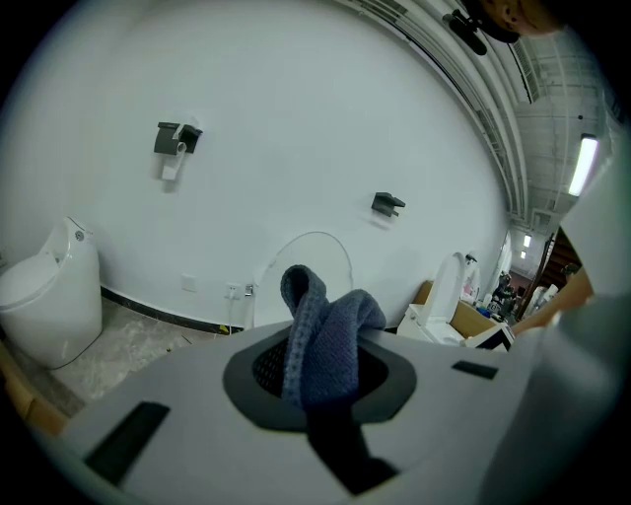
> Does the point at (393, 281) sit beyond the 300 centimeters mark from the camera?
No
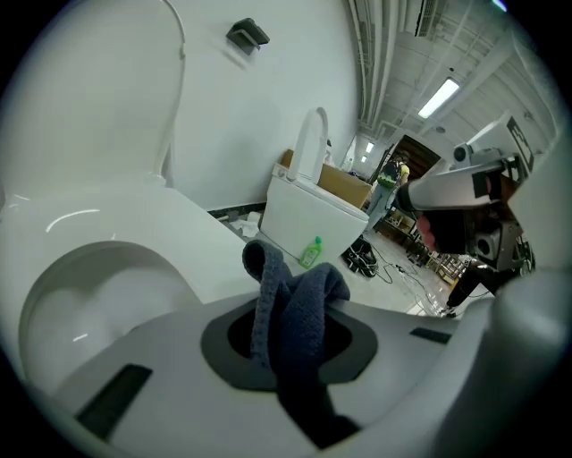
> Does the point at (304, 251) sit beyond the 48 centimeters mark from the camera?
Yes
